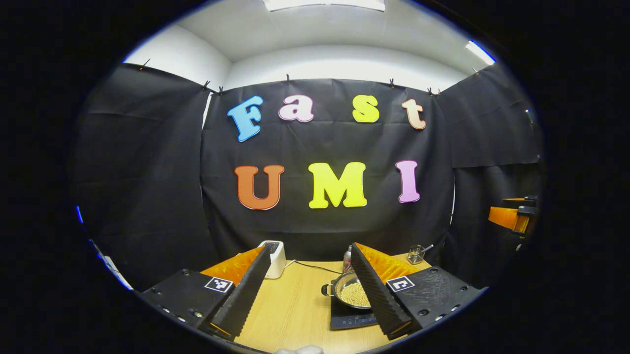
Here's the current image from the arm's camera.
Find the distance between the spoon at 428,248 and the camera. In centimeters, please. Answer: That's 55.2 centimeters.
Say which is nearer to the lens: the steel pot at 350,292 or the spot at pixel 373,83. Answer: The steel pot at 350,292 sits closer.
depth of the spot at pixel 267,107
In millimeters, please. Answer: It's about 924 millimeters away.
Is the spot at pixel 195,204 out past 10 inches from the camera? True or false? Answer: True
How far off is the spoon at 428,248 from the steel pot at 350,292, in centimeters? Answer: Close to 45.5 centimeters.
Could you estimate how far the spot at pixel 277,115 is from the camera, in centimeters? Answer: 91.6 centimeters.
